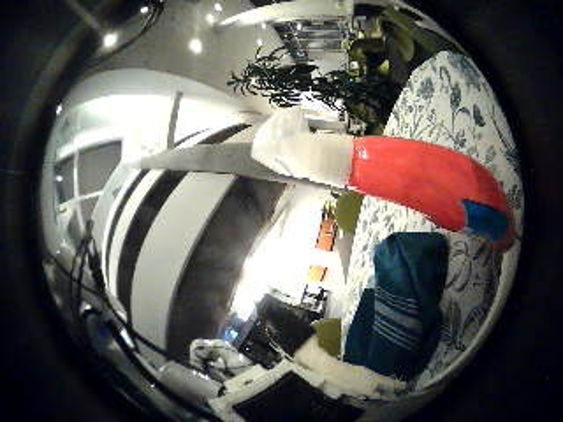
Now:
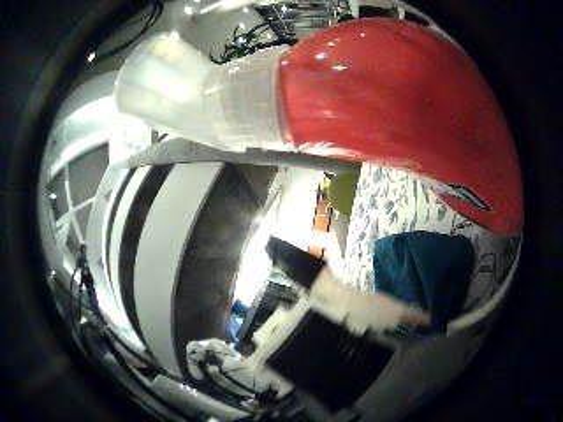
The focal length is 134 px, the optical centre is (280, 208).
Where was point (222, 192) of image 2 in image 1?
[232, 204]
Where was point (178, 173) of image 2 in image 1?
[190, 180]
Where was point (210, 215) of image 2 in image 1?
[218, 224]
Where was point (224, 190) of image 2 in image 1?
[234, 203]
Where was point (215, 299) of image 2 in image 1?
[213, 309]
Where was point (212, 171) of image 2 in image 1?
[224, 183]
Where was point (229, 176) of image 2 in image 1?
[240, 190]
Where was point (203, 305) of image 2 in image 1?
[200, 312]
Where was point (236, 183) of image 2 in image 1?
[245, 197]
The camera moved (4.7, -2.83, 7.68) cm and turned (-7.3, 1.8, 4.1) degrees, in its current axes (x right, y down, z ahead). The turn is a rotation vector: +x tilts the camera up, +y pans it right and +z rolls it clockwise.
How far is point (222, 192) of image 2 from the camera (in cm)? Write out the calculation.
In image 1: (232, 204)
Lens distortion: small
Without the rotation = (232, 204) rotated by (7.3, -1.8, -4.1) degrees = (226, 190)
Disparity in x = 226 - 222 = 4 px, too small to triangulate
Depth: about 202.3 cm
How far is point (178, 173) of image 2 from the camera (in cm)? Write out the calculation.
In image 1: (190, 180)
Lens distortion: too large to triangulate
Depth: about 208.0 cm
